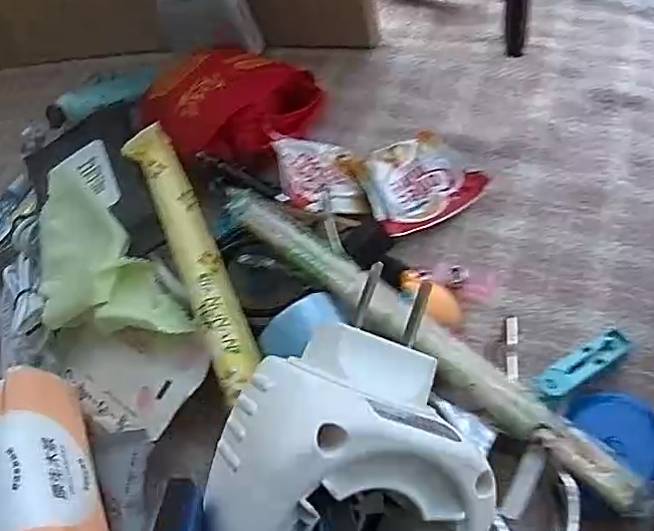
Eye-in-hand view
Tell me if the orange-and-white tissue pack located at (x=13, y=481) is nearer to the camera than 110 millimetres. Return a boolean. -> false
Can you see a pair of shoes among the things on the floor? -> No, I can't see any shoes there.
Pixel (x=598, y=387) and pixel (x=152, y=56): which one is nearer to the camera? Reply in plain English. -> Closer: pixel (x=598, y=387)
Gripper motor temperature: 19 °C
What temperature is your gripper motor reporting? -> 19 °C
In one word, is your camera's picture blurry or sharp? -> Blurry
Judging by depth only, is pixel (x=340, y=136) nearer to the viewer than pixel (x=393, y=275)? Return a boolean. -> false
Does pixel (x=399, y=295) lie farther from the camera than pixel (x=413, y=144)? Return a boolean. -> false
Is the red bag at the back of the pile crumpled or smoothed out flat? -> Crumpled
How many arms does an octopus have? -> An octopus has eight arms.
